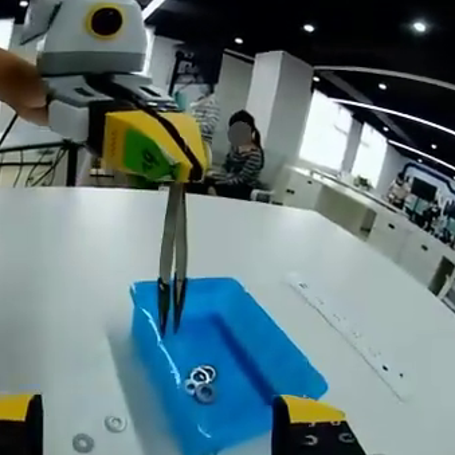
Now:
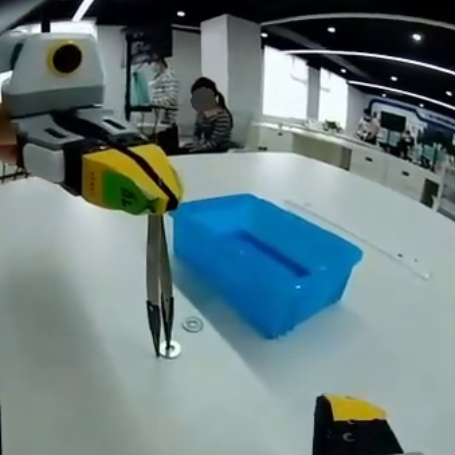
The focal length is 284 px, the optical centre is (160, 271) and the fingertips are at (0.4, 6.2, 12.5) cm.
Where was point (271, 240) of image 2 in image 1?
[242, 338]
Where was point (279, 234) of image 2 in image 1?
[252, 335]
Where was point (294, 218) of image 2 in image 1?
[270, 322]
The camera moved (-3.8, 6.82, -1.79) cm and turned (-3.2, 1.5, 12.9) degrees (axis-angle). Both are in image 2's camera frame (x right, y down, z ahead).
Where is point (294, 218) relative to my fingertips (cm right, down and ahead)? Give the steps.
Same point in image 1: (270, 322)
Lens distortion: too large to triangulate
Depth by eye: about 27.5 cm
Right of the camera: about 14.4 cm
Down from the camera: about -5.7 cm
Offset = (right, down, depth) - fingertips = (14.4, -5.7, 27.5) - (0.4, 6.2, 12.5) = (14.0, -11.9, 15.0) cm
Would the fingertips close on that exact spot? no
